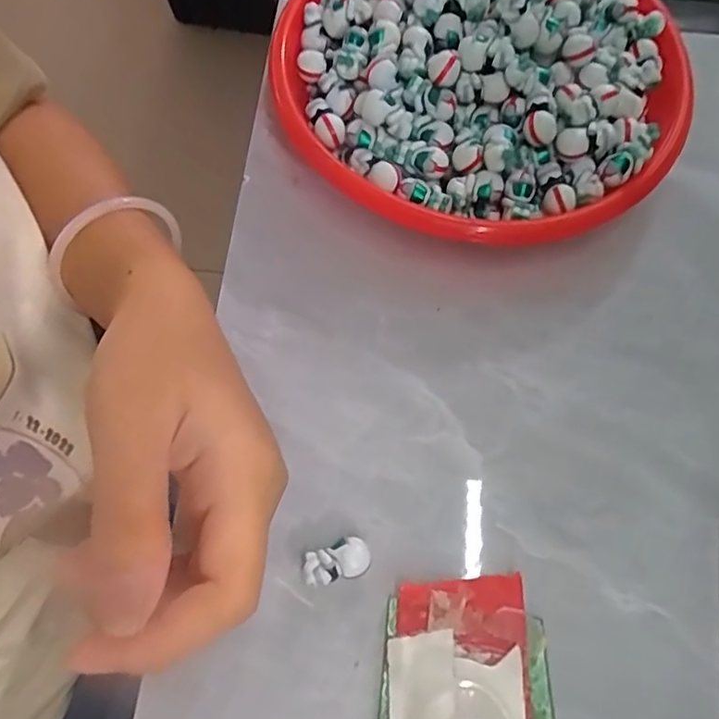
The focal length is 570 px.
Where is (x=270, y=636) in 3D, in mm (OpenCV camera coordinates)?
(-32, 101, 209)

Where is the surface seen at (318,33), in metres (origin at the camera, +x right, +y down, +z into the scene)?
(-0.019, -0.159, 0.278)

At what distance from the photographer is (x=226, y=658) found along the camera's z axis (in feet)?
0.681

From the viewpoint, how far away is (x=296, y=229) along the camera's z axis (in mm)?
265

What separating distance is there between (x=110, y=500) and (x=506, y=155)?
19.7 cm

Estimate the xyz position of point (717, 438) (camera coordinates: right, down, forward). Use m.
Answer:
(0.150, 0.033, 0.227)

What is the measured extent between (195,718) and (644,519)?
7.18 inches

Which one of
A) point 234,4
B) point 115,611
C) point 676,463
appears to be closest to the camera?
point 115,611

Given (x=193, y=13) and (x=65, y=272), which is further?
(x=193, y=13)

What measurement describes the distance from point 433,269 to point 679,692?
187 millimetres

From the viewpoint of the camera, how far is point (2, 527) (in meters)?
0.275

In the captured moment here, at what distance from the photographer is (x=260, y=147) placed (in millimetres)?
290

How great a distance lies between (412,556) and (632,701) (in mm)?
92

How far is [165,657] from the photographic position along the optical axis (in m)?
0.151

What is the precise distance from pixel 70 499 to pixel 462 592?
0.198m

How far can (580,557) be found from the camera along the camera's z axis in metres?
0.215

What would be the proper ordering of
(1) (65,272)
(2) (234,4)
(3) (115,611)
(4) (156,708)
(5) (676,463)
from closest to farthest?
(3) (115,611)
(4) (156,708)
(5) (676,463)
(1) (65,272)
(2) (234,4)

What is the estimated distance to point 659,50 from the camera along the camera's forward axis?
10.57 inches

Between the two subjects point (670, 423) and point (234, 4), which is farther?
point (234, 4)

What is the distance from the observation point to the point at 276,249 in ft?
0.861

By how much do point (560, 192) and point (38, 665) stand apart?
34.6 centimetres

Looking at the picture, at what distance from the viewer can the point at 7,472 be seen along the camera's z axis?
27.8 centimetres

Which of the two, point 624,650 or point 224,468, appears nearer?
point 224,468
